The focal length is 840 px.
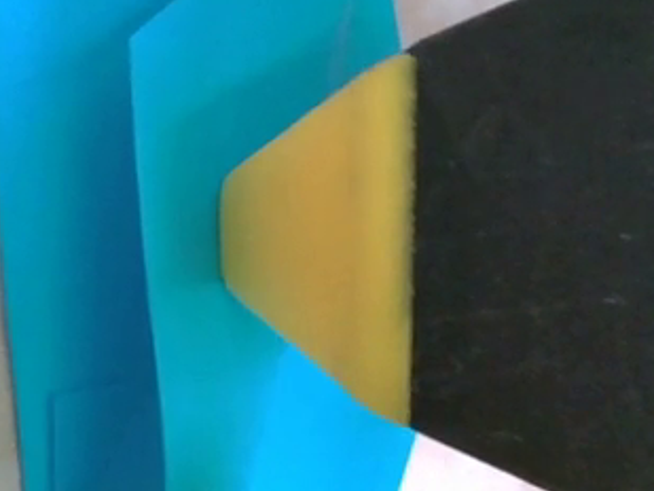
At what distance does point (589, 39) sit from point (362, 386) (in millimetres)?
34

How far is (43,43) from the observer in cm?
11.5

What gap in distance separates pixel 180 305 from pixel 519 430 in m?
0.065

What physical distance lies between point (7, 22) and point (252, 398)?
2.51 inches

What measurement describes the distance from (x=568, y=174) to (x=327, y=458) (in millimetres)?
91

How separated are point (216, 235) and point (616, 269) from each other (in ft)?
0.238

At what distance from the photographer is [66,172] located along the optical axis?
115mm

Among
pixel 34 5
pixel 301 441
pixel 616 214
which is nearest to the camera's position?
pixel 616 214

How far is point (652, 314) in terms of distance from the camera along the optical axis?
0.197 ft

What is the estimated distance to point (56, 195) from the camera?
113 millimetres

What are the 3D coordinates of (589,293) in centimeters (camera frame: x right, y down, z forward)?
(2.0, 0.4, 6.2)

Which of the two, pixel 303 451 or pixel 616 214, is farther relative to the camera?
pixel 303 451

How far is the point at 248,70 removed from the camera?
0.134 metres

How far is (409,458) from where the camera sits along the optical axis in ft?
0.514

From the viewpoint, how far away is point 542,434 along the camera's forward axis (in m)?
0.064

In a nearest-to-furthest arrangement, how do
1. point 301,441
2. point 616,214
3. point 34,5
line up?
point 616,214 → point 34,5 → point 301,441

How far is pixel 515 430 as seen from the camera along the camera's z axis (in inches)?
2.54

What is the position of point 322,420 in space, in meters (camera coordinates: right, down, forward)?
(-0.001, 0.030, 0.142)

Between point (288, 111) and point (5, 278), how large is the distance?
0.179ft

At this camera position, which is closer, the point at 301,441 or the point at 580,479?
the point at 580,479

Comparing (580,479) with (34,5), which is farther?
(34,5)

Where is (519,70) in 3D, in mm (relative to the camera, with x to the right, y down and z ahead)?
(15, -13, 64)

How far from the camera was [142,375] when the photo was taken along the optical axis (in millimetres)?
119
